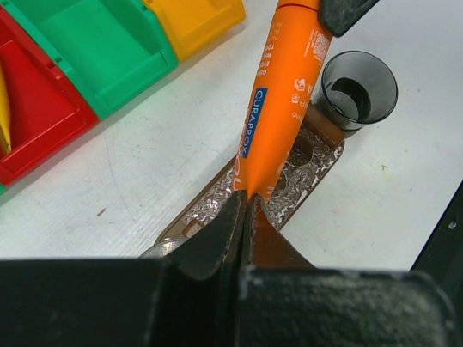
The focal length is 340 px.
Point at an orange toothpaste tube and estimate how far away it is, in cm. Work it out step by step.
Position in the image: (298, 41)
Edge pixels: (257, 70), (313, 89)
Apparent span = sqrt((313 - 257)^2 + (89 - 70)^2) = 59 px
Physical span: about 2.7 cm
Depth = focal length * physical span / apparent span = 340 * 2.7 / 59 = 15.6 cm
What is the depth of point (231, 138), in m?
0.449
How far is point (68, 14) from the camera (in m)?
0.450
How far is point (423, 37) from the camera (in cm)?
56.0
